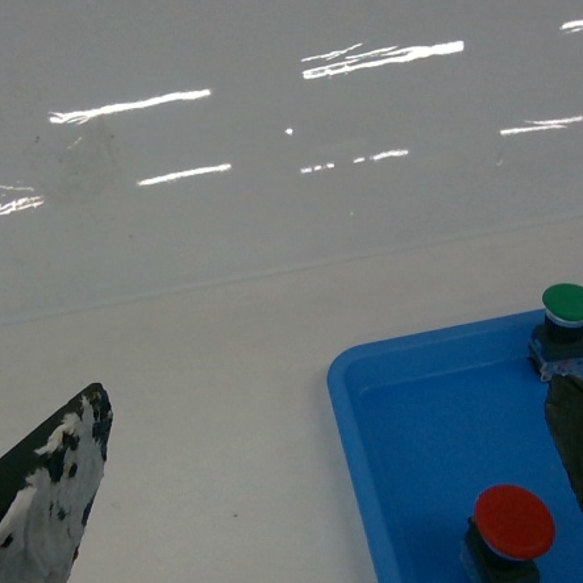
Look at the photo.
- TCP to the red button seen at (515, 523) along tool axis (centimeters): 9.2
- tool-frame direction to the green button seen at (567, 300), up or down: down
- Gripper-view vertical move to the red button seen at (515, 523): down
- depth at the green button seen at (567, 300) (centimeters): 39.0
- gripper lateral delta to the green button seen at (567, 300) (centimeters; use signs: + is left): -20.1
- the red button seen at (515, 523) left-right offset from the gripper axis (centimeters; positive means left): -10.8
